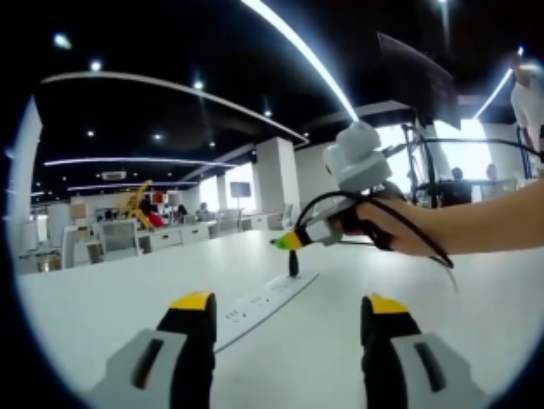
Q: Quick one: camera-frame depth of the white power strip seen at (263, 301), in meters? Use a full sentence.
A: The picture puts the white power strip seen at (263, 301) at a depth of 0.213 m.
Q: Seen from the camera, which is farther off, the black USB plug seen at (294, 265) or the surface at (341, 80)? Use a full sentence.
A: Of the two, the black USB plug seen at (294, 265) and the surface at (341, 80), the farther is the surface at (341, 80).
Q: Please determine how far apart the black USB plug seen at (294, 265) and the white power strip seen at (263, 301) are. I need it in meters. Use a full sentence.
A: The Euclidean distance from the black USB plug seen at (294, 265) to the white power strip seen at (263, 301) measures 0.083 m.
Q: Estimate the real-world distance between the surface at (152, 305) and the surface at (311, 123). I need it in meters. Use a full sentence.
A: The direct distance between the surface at (152, 305) and the surface at (311, 123) works out to 4.628 m.
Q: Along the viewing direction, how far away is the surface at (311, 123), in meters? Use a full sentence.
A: The surface at (311, 123) sits 4.130 m from the camera.
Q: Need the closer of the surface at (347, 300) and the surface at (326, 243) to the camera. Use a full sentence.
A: In the depth comparison of the surface at (347, 300) and the surface at (326, 243), the closer one is the surface at (347, 300).
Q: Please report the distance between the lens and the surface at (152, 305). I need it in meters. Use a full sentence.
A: From the lens, the surface at (152, 305) is about 0.195 m away.
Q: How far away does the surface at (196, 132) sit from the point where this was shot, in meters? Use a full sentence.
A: The camera is separated from the surface at (196, 132) by 3.816 m.
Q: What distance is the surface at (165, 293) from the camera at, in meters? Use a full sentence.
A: The z-distance from the camera to the surface at (165, 293) is 0.239 m.
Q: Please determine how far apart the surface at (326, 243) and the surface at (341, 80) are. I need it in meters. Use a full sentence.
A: A string stretched from the surface at (326, 243) to the surface at (341, 80) would measure 3.235 m.
